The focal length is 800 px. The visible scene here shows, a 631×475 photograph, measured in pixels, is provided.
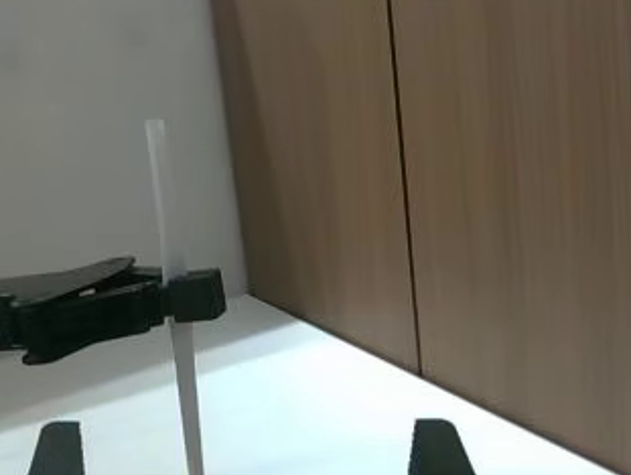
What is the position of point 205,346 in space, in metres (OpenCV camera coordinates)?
(-0.127, 0.125, 0.907)

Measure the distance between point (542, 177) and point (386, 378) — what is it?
0.273 metres

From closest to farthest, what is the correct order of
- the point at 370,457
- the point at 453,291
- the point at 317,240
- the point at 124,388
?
the point at 370,457 < the point at 453,291 < the point at 124,388 < the point at 317,240

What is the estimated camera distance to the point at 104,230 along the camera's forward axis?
976 millimetres

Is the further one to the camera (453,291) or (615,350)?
(453,291)

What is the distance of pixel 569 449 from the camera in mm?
611

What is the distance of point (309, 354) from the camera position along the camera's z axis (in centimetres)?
84.6

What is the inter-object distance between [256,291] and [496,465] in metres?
0.522

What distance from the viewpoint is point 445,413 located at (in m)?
0.685

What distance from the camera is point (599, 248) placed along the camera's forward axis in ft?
1.791

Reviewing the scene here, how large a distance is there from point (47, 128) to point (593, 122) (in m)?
0.625

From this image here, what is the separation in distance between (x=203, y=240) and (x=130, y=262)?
2.272ft

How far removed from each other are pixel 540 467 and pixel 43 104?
65.8cm

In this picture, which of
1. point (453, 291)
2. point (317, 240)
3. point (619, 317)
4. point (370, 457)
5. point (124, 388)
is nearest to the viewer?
point (619, 317)

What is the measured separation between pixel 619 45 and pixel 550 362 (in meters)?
0.230

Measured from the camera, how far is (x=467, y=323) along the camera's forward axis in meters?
0.684

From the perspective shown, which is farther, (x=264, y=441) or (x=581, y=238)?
(x=264, y=441)

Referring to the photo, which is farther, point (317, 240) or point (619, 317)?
point (317, 240)

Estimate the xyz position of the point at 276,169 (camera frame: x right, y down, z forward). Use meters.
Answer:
(-0.047, -0.078, 0.933)

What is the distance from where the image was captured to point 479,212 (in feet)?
2.104

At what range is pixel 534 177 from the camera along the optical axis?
582 millimetres

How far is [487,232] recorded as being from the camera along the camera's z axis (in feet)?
2.098

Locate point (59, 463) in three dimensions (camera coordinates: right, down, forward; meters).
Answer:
(-0.049, 0.044, 0.148)
